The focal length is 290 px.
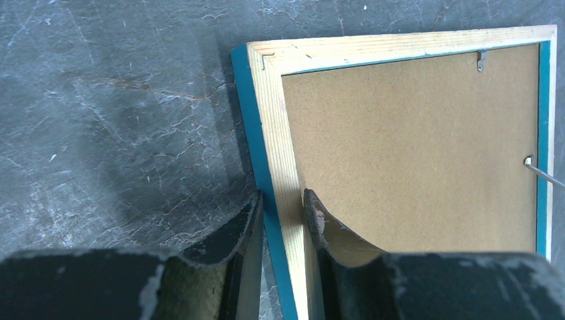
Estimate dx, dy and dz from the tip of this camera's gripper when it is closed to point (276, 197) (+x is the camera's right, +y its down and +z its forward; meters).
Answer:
(-0.003, -0.001, -0.010)

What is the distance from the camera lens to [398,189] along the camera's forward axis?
0.198m

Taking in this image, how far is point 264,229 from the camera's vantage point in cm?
14.1

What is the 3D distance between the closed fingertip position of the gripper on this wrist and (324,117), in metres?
0.050

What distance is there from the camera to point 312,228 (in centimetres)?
9.6

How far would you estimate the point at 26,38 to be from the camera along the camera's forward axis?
0.101m

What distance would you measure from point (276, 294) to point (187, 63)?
13.2cm

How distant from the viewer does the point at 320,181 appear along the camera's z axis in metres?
0.164

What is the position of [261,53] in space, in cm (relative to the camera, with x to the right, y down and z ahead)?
(-1.2, -4.8, 12.9)

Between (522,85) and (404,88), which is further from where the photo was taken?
(522,85)

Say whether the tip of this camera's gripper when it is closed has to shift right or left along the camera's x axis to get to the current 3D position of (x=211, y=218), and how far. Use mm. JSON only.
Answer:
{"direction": "left", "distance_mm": 35}

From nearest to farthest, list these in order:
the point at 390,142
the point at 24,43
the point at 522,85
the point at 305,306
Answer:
the point at 24,43
the point at 305,306
the point at 390,142
the point at 522,85

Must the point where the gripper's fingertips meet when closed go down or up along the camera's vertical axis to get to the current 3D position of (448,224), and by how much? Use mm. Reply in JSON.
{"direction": "down", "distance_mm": 33}

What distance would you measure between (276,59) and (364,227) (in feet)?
0.386

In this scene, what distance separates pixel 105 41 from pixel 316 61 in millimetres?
92

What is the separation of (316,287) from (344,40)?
0.402 feet

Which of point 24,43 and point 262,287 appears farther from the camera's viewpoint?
point 262,287

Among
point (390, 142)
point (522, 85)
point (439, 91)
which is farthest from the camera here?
point (522, 85)

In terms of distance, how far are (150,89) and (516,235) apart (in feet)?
1.194

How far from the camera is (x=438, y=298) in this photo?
0.101 feet

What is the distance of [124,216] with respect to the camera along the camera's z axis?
0.122 meters

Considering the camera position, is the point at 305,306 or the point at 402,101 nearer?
the point at 305,306

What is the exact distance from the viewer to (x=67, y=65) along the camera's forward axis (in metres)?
0.107

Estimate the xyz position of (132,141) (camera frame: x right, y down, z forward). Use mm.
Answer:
(-65, -8, 120)

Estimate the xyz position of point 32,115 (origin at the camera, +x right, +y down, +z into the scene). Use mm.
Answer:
(-92, -16, 103)

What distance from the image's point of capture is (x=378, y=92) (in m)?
0.180

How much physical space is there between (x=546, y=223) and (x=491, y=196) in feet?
0.396
